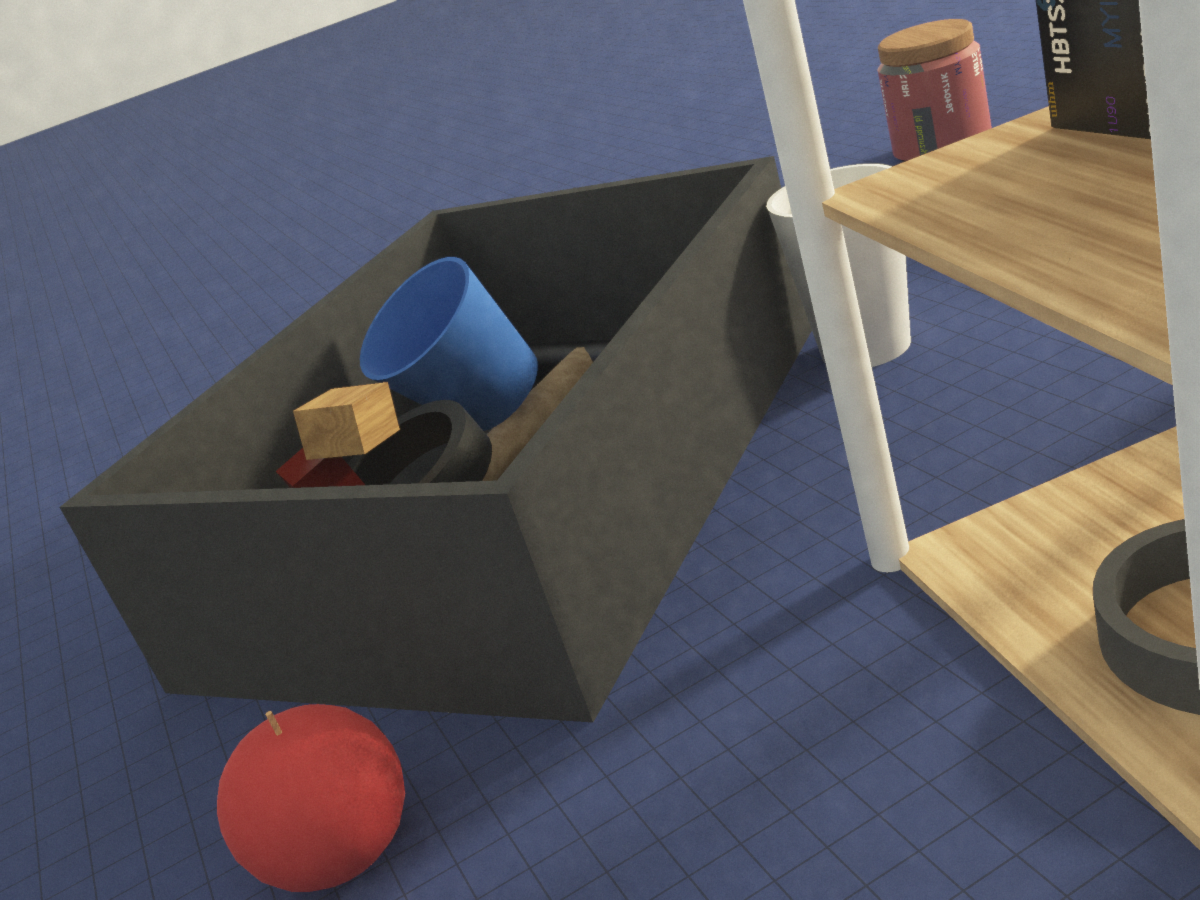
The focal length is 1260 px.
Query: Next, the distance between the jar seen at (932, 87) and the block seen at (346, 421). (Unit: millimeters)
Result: 608
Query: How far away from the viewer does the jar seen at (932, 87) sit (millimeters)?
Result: 1013
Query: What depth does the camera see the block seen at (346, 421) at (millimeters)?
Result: 645
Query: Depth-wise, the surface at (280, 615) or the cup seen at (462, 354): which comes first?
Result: surface at (280, 615)
